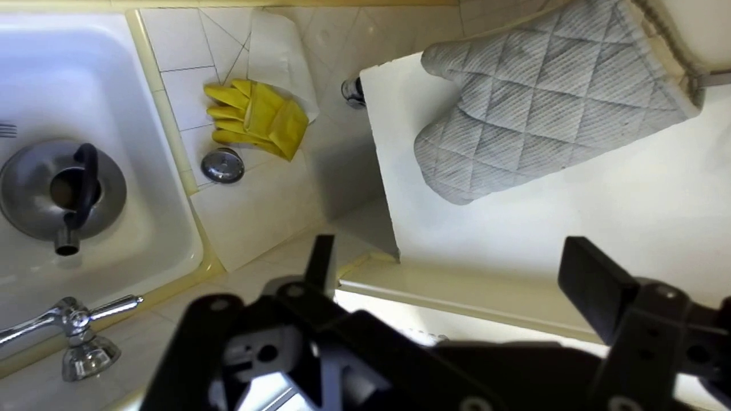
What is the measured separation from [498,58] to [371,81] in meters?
0.24

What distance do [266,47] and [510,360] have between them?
89.1cm

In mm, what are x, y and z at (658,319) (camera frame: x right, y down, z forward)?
(66, 26, 96)

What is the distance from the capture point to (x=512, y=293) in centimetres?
54.2

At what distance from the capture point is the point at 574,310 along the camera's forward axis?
0.48 meters

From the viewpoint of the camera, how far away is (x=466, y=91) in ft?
1.57

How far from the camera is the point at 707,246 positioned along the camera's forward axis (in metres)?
0.42

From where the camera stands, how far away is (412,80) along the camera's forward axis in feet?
1.91

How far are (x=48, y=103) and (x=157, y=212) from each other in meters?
0.27

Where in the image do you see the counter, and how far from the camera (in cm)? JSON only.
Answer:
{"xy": [188, 85], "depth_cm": 79.3}

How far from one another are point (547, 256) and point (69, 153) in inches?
31.44

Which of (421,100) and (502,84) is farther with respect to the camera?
(421,100)

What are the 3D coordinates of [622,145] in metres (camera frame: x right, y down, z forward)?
(0.241, -0.059, 0.398)

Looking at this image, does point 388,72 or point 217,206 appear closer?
point 388,72

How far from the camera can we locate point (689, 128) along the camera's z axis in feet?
1.29

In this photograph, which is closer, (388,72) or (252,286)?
(388,72)

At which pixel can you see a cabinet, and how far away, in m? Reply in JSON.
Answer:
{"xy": [490, 231], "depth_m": 0.576}

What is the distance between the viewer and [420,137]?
0.55 m

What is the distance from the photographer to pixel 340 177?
106.1cm
